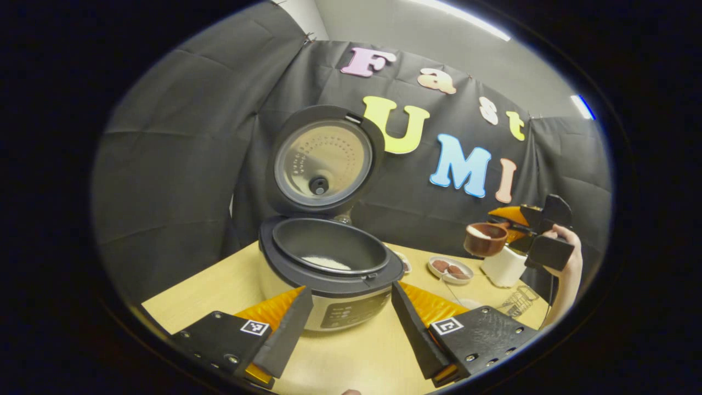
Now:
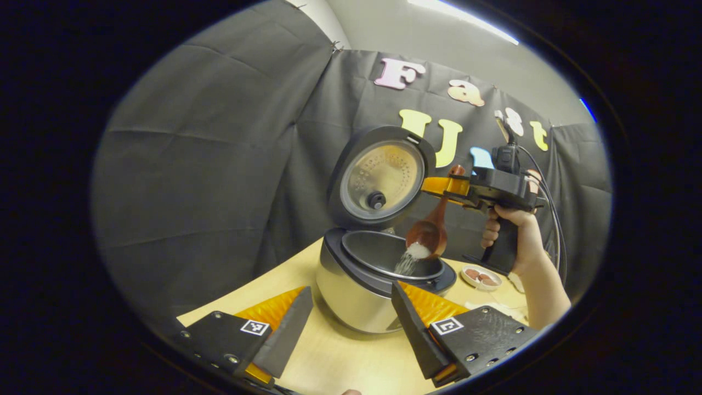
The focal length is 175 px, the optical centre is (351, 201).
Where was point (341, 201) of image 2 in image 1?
[278, 186]
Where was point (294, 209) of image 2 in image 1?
[255, 200]
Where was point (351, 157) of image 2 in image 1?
[283, 139]
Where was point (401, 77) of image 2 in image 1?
[369, 65]
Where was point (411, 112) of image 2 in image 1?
[375, 98]
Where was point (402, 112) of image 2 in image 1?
[366, 98]
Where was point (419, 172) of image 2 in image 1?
[366, 154]
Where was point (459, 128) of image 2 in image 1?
[426, 115]
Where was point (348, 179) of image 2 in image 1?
[284, 163]
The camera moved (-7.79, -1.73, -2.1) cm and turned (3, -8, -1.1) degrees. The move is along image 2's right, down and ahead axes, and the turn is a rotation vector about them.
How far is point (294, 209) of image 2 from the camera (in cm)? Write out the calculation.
Same point in image 1: (255, 200)
Lens distortion: too large to triangulate
Estimated depth ≈ 89.0 cm
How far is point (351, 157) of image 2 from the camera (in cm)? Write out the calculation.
Same point in image 1: (283, 139)
Lens distortion: too large to triangulate
Estimated depth ≈ 31.2 cm
